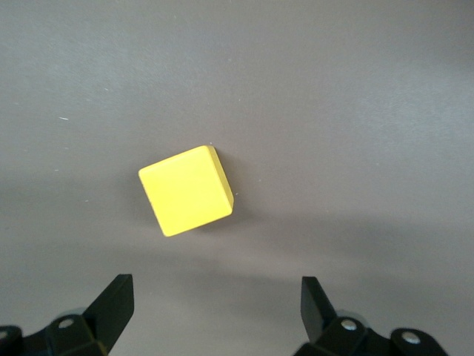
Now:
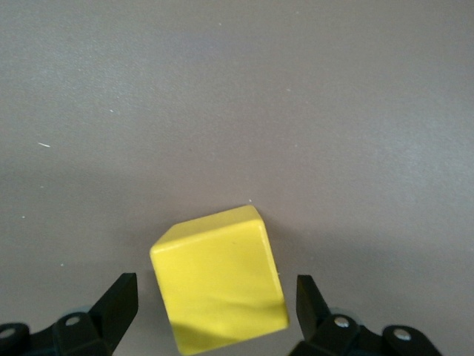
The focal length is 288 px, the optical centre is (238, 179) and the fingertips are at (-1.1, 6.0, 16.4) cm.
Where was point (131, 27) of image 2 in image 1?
[112, 27]
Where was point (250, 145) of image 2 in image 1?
[207, 103]
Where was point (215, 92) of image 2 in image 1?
[177, 67]
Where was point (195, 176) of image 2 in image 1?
[169, 129]
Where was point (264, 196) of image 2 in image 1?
[221, 140]
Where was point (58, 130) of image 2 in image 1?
[71, 107]
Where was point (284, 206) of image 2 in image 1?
[235, 145]
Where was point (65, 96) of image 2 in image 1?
[73, 82]
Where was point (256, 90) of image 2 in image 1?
[207, 62]
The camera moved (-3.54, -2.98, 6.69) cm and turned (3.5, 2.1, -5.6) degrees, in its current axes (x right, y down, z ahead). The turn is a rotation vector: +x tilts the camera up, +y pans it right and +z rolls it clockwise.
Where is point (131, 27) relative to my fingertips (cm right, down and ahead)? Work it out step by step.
In image 1: (112, 27)
Lens distortion: small
With the camera's turn undone = (112, 27) rotated by (-3.5, -2.1, 5.6) degrees = (118, 35)
Disparity in x = 118 - 131 = -13 px
Pixels from centre = 118 - 238 = -120 px
Depth = (focal length * move right - pixels from centre * move ahead) / disparity = (288 * (-3.54) - (-120) * 6.69) / (-13) = (-1019.52 - (-802.8)) / (-13) = -216.72 / (-13) = 16.7 cm
Right of the camera = (x - centre x) * depth / focal length = (131 - 238) * 16.7 / 288 = -6.2 cm
Down from the camera = (y - centre y) * depth / focal length = (27 - 179) * 16.7 / 288 = -8.8 cm
From the fingertips = (right, down, depth) - fingertips = (-6.2, -8.8, 16.7) - (-1.1, 6.0, 16.4) = (-5.1, -14.8, 0.3) cm
Is that point where the fingertips would close? no
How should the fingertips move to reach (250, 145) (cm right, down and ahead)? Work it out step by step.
In image 1: (207, 103)
Lens distortion: small
With the camera's turn undone = (207, 103) rotated by (-3.5, -2.1, 5.6) degrees = (203, 118)
Disparity in x = 203 - 250 = -47 px
Pixels from centre = 203 - 238 = -35 px
Depth = (focal length * move right - pixels from centre * move ahead) / disparity = (288 * (-3.54) - (-35) * 6.69) / (-47) = (-1019.52 - (-234.15)) / (-47) = -785.37 / (-47) = 16.7 cm
Right of the camera = (x - centre x) * depth / focal length = (250 - 238) * 16.7 / 288 = 0.7 cm
Down from the camera = (y - centre y) * depth / focal length = (145 - 179) * 16.7 / 288 = -2.0 cm
From the fingertips = (right, down, depth) - fingertips = (0.7, -2.0, 16.7) - (-1.1, 6.0, 16.4) = (1.8, -8.0, 0.3) cm
Is that point where the fingertips would close? no
